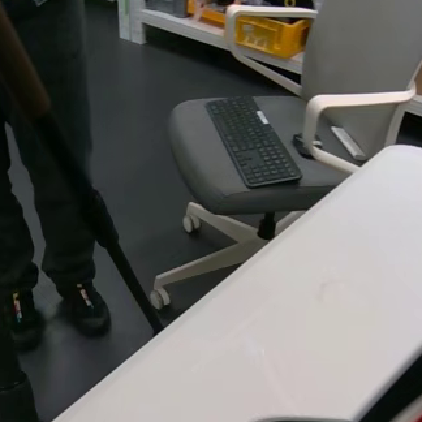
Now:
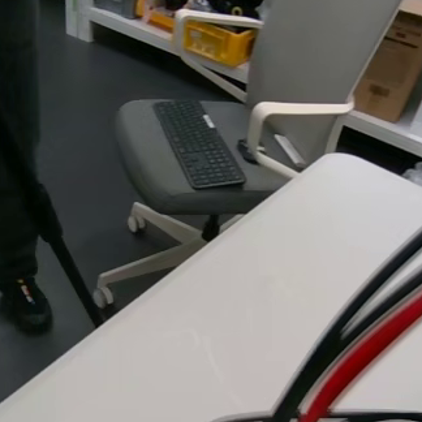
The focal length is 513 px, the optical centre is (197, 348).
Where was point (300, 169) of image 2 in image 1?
[360, 163]
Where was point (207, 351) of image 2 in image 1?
[264, 359]
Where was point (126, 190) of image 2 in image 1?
[181, 191]
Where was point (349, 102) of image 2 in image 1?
[411, 88]
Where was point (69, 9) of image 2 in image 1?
[122, 13]
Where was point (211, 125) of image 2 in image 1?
[265, 121]
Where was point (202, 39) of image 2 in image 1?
[254, 33]
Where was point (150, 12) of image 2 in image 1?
[201, 9]
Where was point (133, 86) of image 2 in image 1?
[186, 85]
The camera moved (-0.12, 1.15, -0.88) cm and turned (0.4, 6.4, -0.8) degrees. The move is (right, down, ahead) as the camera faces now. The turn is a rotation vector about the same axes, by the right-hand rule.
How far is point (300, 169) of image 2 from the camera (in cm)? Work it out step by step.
Match in image 1: (360, 163)
Lens distortion: small
Corrected for the turn = (360, 163) rotated by (-0.4, -6.4, 0.8) degrees = (301, 174)
Shift in y = 174 - 169 = 5 px, too small to triangulate
Depth ≈ 124.4 cm
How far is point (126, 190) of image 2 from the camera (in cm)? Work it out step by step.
Match in image 1: (181, 191)
Lens distortion: small
Corrected for the turn = (181, 191) rotated by (-0.4, -6.4, 0.8) degrees = (125, 193)
Shift in y = 193 - 190 = 3 px, too small to triangulate
Depth ≈ 192.6 cm
